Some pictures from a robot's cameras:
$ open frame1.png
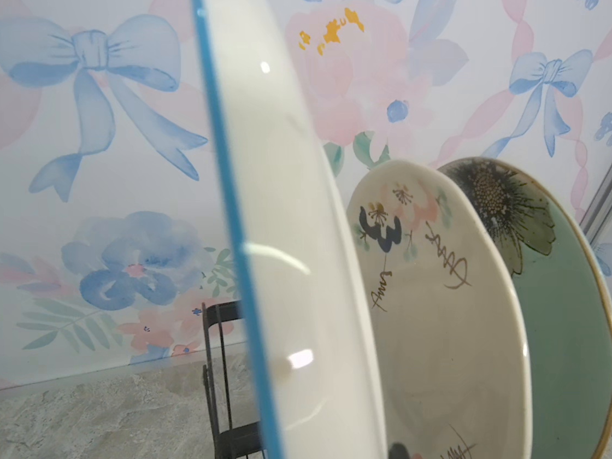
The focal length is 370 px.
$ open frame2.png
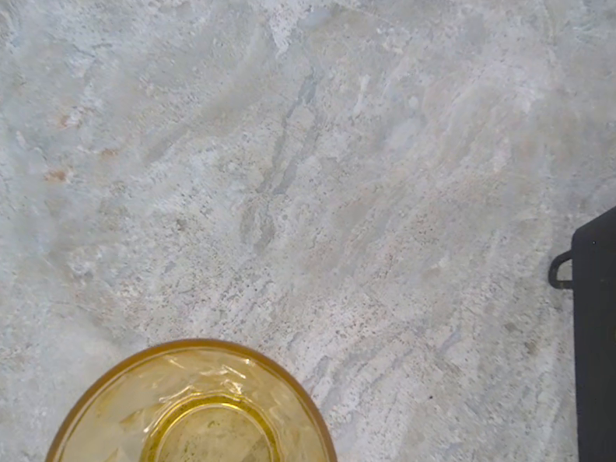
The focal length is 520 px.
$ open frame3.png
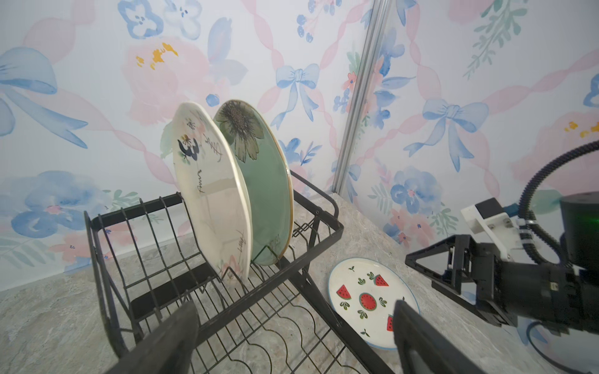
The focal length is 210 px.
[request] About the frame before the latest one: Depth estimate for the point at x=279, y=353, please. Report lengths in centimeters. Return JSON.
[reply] {"result_cm": 24.6}
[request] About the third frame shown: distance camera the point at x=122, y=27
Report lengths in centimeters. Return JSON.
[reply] {"result_cm": 36.3}
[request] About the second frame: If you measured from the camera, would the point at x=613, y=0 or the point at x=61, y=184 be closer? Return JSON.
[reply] {"result": "point at x=61, y=184"}
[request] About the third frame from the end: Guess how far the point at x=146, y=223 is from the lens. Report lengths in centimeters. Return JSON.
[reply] {"result_cm": 46.8}
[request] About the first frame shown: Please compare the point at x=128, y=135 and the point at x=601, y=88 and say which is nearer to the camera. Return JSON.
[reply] {"result": "point at x=128, y=135"}
